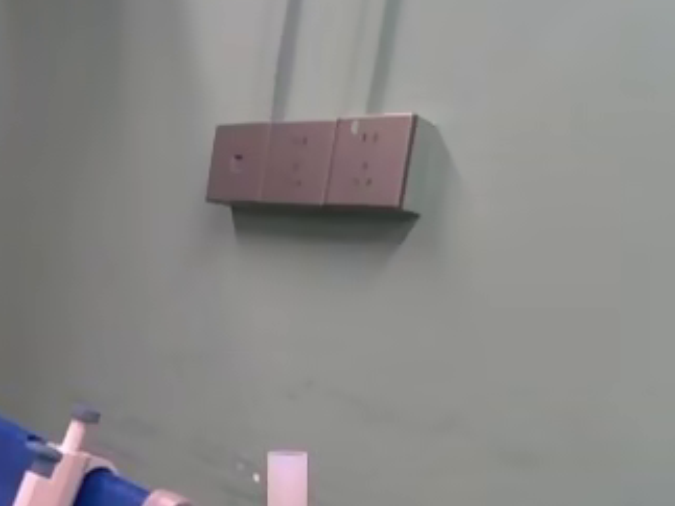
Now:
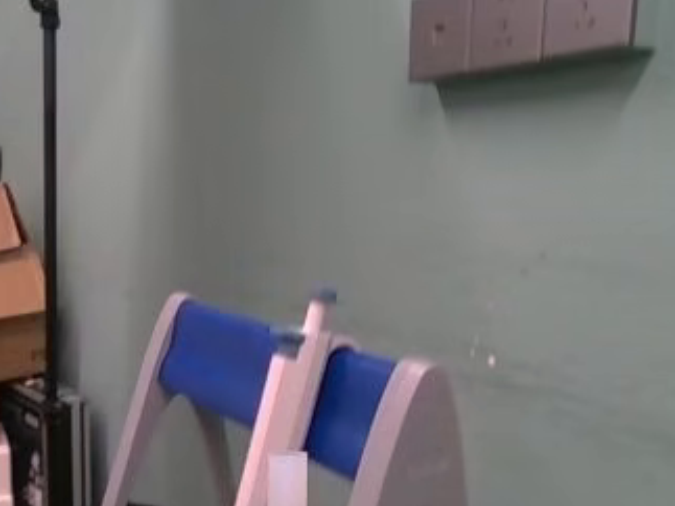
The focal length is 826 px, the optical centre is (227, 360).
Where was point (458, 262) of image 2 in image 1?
[234, 379]
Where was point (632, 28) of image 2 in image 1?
[401, 194]
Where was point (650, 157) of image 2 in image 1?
[408, 310]
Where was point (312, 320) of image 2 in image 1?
[71, 439]
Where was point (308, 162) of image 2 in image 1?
[103, 259]
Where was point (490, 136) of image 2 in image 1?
[273, 266]
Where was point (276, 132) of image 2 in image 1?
[76, 225]
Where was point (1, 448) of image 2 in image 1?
out of view
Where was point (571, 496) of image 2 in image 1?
out of view
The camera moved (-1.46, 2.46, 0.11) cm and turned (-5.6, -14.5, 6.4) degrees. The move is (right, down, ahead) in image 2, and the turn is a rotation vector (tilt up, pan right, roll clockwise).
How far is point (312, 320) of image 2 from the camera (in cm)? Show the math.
Same point in image 1: (71, 439)
Lens distortion: small
With the camera's turn undone = (71, 439) rotated by (5.6, 14.5, -6.4) degrees = (287, 362)
Shift in y = 362 - 320 = 42 px
Pixels from centre = 362 - 360 = 2 px
Depth = (focal length × move down - pixels from centre × move ahead) / shift = (826 × 2.46 - 2 × 0.11) / 42 = (2031.96 - 0.22) / 42 = 2031.74 / 42 = 48.4 cm
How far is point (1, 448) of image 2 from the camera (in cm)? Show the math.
Same point in image 1: out of view, so can't triangulate
Depth by eye ≈ 180.2 cm
